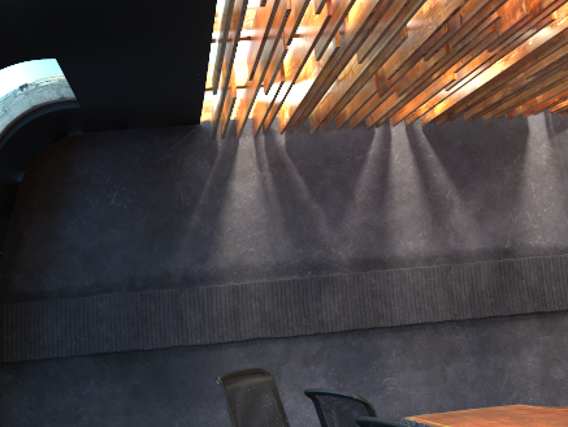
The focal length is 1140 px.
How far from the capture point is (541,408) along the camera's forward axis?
7.58 metres

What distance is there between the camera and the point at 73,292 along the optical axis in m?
9.61

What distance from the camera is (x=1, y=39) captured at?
576 cm

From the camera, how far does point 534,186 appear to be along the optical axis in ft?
32.8

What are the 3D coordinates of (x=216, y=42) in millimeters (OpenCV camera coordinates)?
(-384, -953, 6406)

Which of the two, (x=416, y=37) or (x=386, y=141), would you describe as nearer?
(x=416, y=37)

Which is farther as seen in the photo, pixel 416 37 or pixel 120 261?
pixel 120 261

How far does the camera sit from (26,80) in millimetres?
9754

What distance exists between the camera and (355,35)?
19.2 feet

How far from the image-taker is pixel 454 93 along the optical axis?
26.9 feet

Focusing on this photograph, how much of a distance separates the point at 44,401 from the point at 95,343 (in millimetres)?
576

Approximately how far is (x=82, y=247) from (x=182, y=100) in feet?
6.46

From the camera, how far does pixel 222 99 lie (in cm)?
764

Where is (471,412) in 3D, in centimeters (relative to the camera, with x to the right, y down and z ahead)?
(120, 123, 771)

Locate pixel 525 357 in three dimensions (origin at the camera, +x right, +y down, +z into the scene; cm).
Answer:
(201, 116, 990)

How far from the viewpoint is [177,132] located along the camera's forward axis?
9.76m

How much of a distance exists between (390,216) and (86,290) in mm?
2585

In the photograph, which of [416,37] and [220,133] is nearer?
[416,37]

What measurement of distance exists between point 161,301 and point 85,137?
4.88 ft

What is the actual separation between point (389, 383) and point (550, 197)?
81.9 inches

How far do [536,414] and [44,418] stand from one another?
409 centimetres
